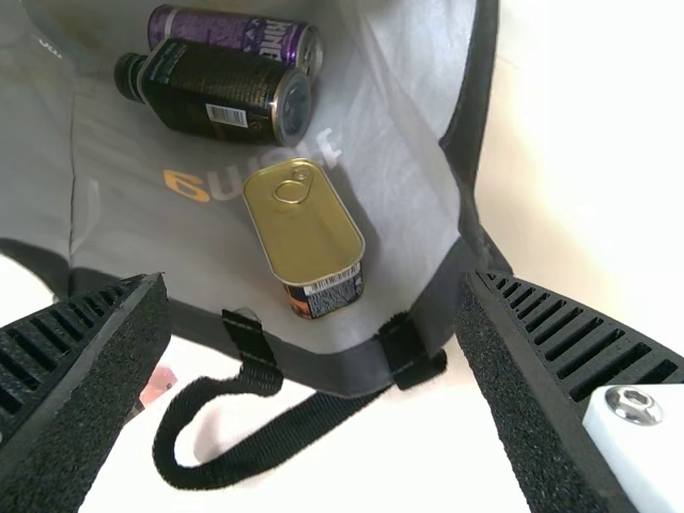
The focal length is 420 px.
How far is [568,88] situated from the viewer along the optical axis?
348mm

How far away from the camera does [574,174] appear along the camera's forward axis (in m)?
0.314

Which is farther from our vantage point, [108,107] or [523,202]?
[108,107]

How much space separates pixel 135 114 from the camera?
1.216 feet

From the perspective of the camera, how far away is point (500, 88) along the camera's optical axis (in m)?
0.361

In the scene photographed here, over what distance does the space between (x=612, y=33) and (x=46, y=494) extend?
1.259 feet

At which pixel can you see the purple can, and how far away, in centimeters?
(212,30), 33.8 centimeters

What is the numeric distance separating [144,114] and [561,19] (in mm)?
351

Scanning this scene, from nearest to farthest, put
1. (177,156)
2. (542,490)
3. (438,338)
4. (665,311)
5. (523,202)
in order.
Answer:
(542,490) → (438,338) → (665,311) → (523,202) → (177,156)

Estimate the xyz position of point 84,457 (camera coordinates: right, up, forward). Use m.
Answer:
(-0.045, -0.036, 0.073)

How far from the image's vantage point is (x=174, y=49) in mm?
331

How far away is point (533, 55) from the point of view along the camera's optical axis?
0.351m

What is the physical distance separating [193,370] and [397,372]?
0.438 ft

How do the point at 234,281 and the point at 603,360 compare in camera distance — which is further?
the point at 234,281

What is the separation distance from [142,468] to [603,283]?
313mm

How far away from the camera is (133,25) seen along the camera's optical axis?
0.379m

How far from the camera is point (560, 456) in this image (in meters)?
0.061

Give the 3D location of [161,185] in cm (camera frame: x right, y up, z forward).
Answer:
(-14.7, 5.7, 33.9)
